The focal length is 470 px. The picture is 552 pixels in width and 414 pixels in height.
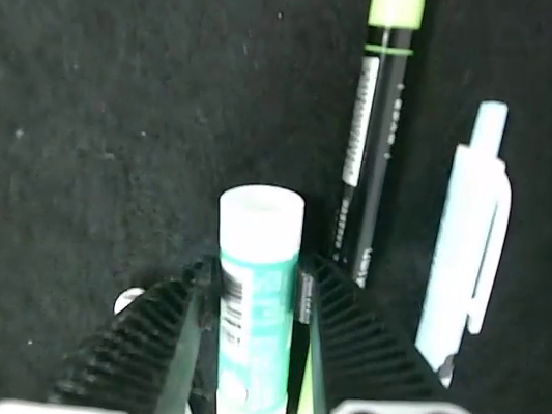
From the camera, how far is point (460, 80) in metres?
0.108

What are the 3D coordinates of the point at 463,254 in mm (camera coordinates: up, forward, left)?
(-12, 120, -47)

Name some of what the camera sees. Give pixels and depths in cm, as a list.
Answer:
- green-capped pen (376, 117): 10.7 cm
- glue stick (260, 222): 10.8 cm
- pale blue pen (467, 253): 12.0 cm

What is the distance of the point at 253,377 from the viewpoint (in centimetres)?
12.5

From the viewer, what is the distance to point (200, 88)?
0.360 ft

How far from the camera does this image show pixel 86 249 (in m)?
0.129

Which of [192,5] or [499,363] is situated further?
[499,363]

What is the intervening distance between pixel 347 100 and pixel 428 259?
4.9cm

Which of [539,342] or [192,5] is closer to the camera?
[192,5]

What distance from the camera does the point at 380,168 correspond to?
11.2 cm

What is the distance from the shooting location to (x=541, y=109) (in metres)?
0.111

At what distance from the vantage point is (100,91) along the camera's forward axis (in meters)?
0.111

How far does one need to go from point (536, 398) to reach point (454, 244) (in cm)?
6.6

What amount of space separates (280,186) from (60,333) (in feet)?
0.273

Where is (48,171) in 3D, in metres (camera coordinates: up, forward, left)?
(0.009, 0.119, 0.059)

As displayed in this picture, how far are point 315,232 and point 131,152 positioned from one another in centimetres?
5.2

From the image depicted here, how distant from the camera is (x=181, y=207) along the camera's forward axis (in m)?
0.123
